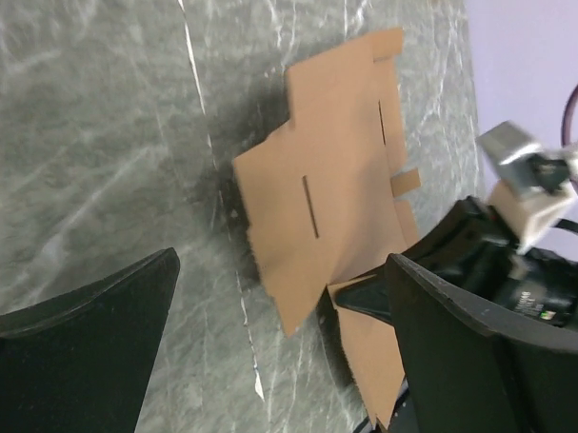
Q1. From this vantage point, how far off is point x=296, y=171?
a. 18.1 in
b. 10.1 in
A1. b. 10.1 in

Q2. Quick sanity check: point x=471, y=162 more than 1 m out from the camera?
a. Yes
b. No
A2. b. No

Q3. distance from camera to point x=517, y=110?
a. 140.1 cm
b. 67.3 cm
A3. b. 67.3 cm

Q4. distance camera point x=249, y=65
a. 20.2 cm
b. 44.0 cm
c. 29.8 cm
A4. c. 29.8 cm

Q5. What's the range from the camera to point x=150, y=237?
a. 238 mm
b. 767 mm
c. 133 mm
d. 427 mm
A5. a. 238 mm

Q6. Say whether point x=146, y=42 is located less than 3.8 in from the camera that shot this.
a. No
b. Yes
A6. a. No

